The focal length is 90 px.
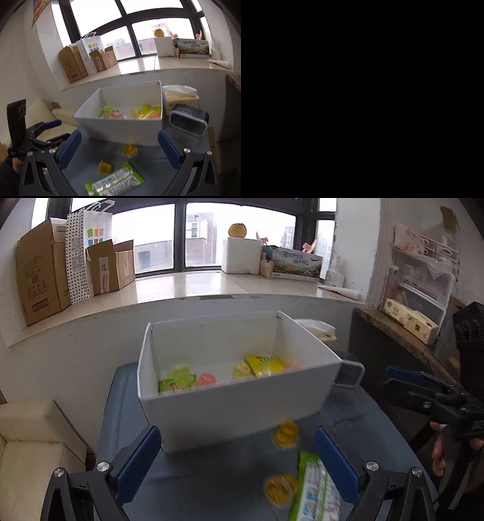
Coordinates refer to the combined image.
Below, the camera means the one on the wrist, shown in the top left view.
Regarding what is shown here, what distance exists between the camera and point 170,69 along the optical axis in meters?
0.377

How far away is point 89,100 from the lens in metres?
0.379

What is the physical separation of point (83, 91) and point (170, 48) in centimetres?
79.5

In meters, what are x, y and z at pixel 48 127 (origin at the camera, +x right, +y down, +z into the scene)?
(-0.192, 0.064, 0.193)

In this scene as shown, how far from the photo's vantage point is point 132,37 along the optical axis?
0.767 m

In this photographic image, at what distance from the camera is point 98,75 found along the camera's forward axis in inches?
27.38

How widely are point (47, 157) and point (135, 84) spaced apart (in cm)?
36.1

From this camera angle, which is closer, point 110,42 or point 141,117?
point 141,117

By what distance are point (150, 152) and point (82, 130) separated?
12.50 inches

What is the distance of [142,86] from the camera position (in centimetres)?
35.9

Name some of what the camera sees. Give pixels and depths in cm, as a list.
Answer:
- yellow packet [150, 114]: 33.1 cm

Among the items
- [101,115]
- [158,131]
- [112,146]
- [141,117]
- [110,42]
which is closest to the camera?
[158,131]

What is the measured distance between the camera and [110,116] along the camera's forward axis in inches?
15.58

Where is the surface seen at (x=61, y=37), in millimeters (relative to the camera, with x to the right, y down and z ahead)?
(-704, -816, 748)

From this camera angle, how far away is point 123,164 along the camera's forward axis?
217 millimetres

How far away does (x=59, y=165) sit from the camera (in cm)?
5.2

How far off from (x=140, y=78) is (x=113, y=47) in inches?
24.69

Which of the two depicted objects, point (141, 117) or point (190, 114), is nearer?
point (190, 114)
